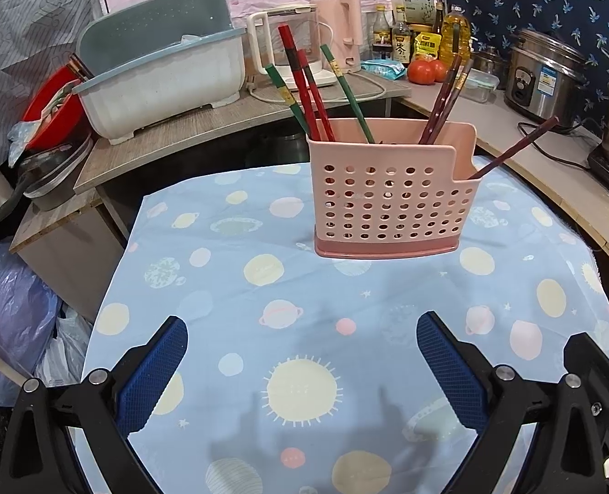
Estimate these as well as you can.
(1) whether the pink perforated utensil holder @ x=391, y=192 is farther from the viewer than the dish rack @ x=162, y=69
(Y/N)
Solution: N.
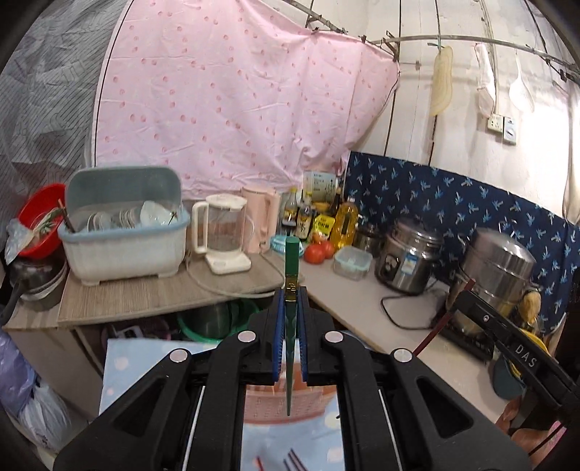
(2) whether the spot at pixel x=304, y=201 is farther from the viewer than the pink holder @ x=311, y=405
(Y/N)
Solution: Y.
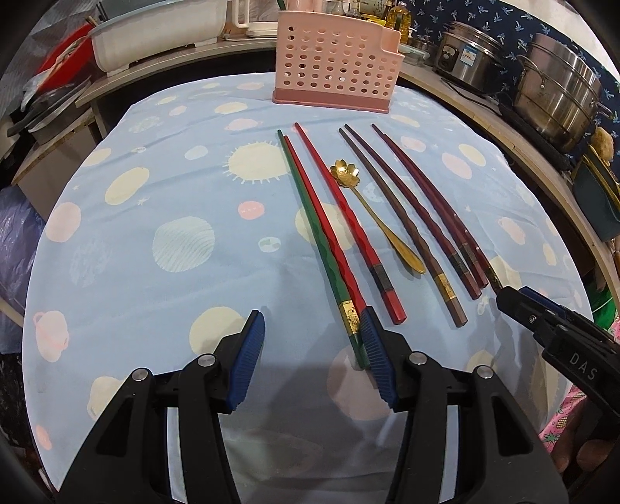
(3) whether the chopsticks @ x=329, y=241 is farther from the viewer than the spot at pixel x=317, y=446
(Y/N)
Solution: Y.
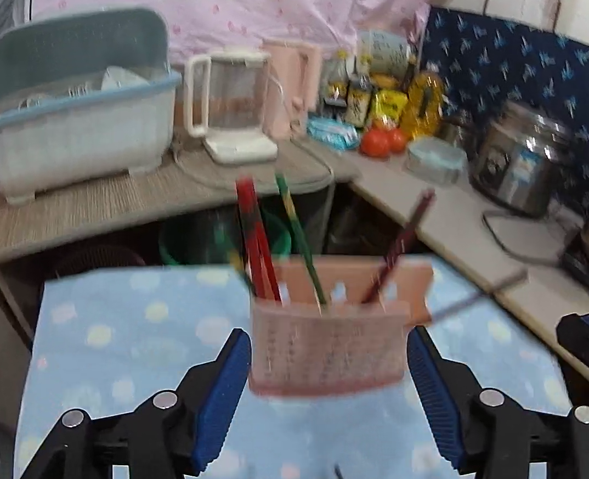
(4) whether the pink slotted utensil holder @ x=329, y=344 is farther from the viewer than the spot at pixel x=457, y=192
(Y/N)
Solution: N.
